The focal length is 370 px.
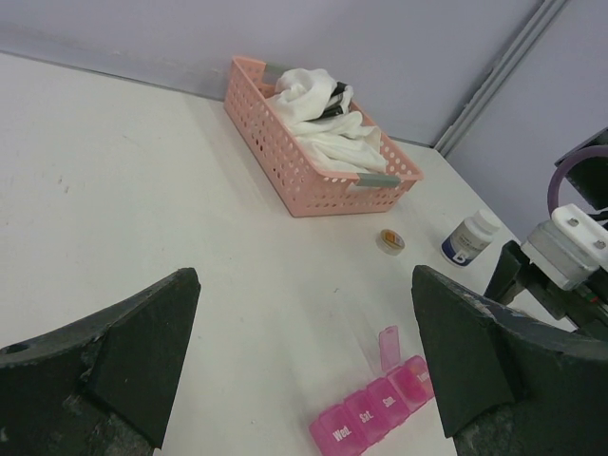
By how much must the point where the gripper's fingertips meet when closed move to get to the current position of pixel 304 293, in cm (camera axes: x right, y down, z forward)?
(-0.3, 5.1, 25.0)

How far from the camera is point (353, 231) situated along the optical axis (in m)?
0.520

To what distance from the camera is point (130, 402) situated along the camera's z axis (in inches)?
3.63

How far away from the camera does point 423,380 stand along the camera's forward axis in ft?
1.152

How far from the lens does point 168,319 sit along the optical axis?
0.117 meters

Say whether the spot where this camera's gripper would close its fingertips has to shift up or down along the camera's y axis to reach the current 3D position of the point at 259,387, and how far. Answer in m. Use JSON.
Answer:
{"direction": "down", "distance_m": 0.112}

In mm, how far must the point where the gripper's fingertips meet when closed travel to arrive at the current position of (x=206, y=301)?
218

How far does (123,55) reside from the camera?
55.4 centimetres

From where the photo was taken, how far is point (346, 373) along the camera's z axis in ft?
1.141

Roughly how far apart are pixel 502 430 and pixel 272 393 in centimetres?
25.3

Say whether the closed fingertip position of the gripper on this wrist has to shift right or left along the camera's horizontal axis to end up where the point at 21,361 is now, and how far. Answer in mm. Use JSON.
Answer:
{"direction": "left", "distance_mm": 47}

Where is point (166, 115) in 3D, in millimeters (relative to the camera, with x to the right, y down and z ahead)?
(-206, -161, 532)

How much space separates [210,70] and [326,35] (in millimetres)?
212

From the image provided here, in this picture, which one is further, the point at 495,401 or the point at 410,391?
the point at 410,391

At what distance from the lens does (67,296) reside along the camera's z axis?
0.952 ft

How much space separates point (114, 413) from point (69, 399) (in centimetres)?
1.9

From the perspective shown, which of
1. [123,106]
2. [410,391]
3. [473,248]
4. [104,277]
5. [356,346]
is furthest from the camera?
[473,248]

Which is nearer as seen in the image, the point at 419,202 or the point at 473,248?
the point at 473,248

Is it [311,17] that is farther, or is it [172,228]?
[311,17]

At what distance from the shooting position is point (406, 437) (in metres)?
0.326

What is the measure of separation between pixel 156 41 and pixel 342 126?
1.021ft

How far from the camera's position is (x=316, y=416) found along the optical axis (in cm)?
30.6

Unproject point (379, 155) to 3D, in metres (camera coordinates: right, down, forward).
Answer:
(0.107, -0.110, 0.568)

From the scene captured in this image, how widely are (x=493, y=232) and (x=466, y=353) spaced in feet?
1.592

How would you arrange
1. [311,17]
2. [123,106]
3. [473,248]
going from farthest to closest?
[311,17]
[473,248]
[123,106]

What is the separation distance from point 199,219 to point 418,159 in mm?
572

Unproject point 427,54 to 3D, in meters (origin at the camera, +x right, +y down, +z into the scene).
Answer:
(0.244, -0.357, 0.761)
